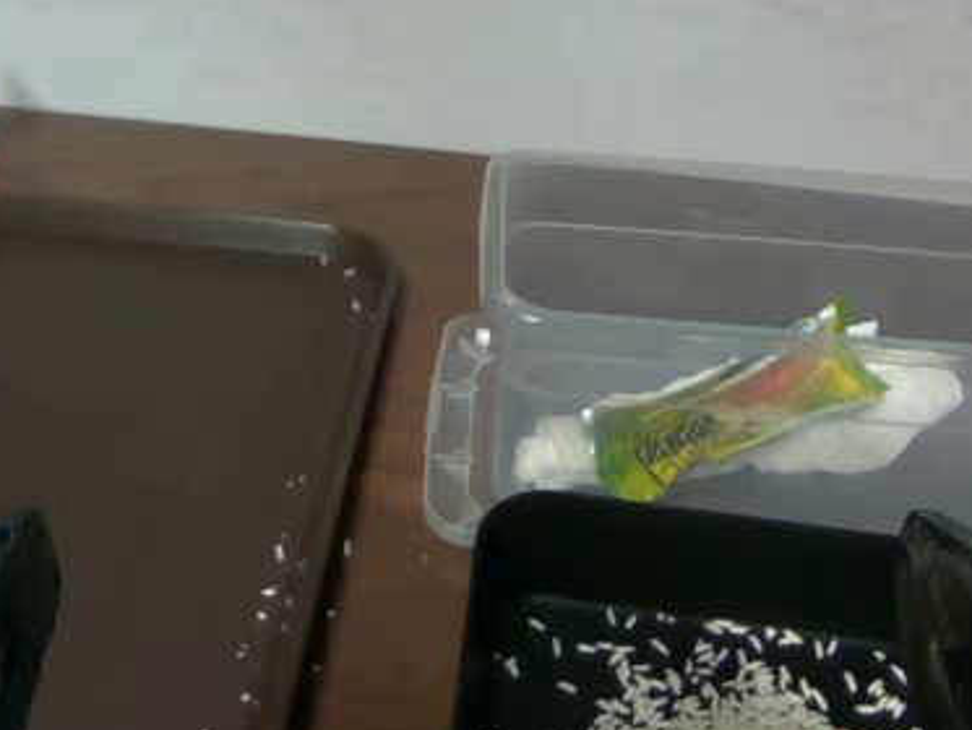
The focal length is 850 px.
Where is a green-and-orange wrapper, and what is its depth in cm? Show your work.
Position in the image: (730, 413)
Edge pixels: (598, 462), (858, 354)
Size in the image = sqrt((858 - 598)^2 + (462 - 354)^2) = 282 px
Physical size ≈ 10.2 cm
Distance from the camera = focal length * physical size / size in the image = 850 * 10.2 / 282 = 30.7 cm
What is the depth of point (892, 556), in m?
0.267
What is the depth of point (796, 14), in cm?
53.9
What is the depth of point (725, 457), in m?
0.310
